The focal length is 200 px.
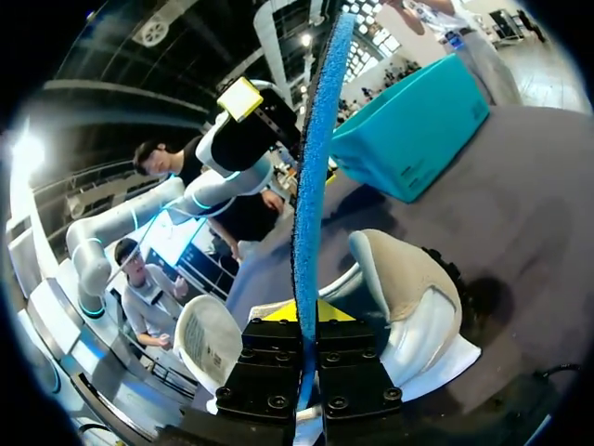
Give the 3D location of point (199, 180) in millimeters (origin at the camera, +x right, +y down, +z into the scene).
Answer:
(-311, -134, 473)

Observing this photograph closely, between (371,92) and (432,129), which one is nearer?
(432,129)

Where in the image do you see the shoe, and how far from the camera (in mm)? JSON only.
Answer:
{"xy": [399, 289], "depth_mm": 80}

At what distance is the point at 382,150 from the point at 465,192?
125 millimetres

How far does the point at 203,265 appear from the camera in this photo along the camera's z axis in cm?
274.1

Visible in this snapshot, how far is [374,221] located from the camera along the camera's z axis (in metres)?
0.32

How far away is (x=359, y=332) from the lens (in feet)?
0.24

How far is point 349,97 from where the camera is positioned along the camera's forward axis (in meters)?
5.77

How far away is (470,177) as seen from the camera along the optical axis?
0.19 meters

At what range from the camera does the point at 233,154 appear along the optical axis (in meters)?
0.22

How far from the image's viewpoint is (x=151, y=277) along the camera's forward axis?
113.8 centimetres

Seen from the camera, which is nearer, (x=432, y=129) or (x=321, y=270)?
(x=432, y=129)

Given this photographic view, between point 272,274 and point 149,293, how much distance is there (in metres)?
1.33

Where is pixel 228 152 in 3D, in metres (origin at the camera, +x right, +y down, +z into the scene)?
(-0.101, -0.093, 0.214)

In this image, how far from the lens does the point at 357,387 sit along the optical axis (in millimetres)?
47

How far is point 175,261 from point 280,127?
258.4 centimetres

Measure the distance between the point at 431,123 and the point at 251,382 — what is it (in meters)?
0.34

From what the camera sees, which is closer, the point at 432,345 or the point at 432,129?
the point at 432,345
